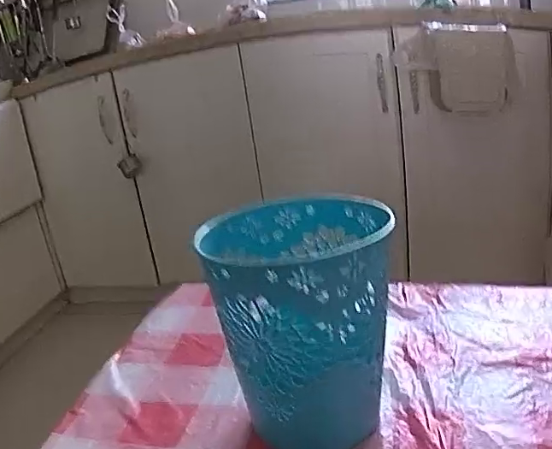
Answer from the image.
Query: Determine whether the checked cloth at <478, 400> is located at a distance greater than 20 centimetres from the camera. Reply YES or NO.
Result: YES
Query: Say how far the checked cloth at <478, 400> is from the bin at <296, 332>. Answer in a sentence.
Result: In the real scene, the checked cloth at <478, 400> and the bin at <296, 332> are separated by 20.7 centimetres, point to point.
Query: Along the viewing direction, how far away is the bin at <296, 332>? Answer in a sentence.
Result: Relative to the camera, the bin at <296, 332> sits at a depth of 28.5 centimetres.
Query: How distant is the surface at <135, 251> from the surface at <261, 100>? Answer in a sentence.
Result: The distance separating the surface at <261, 100> and the surface at <135, 251> is roughly 58.0 centimetres.
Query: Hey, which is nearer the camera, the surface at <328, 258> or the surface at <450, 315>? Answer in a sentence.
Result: From the camera's viewpoint, the closer of the surface at <328, 258> and the surface at <450, 315> is the surface at <328, 258>.
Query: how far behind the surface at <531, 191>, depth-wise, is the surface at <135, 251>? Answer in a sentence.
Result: The difference in camera distance, the surface at <135, 251> minus the surface at <531, 191>, is 36.5 centimetres.
